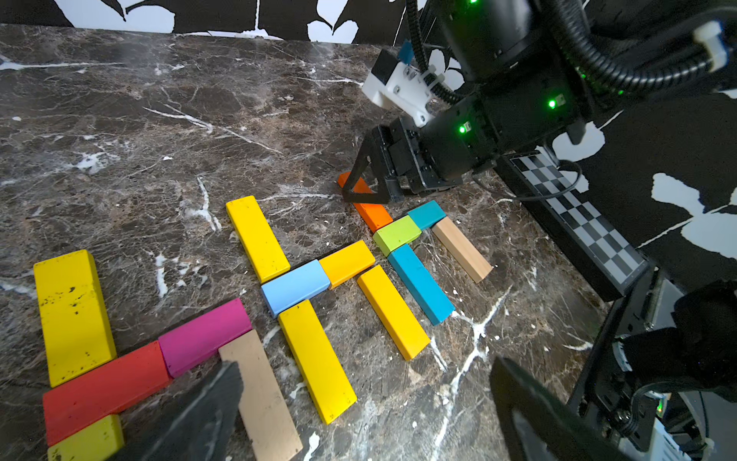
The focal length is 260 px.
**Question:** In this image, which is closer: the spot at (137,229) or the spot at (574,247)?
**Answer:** the spot at (137,229)

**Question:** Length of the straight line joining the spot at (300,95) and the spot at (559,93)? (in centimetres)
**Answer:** 37.7 centimetres

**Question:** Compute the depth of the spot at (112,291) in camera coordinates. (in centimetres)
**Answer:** 21.1 centimetres

